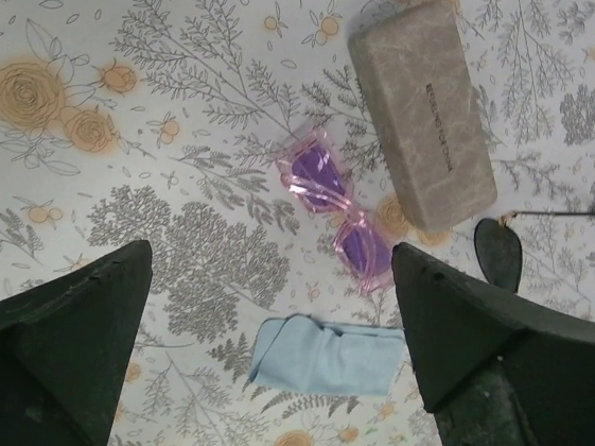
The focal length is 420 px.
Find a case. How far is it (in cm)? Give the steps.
Position in the image: (420, 127)
Endpoints: (395, 14), (462, 221)
Apparent size = sqrt((462 - 395)**2 + (221 - 14)**2) = 218 px
True size ~ 15.9 cm
Depth = focal length * true size / apparent size = 420 * 15.9 / 218 = 30.6 cm
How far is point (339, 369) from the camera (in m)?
0.369
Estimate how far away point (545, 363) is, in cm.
6.4
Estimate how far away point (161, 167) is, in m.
0.287
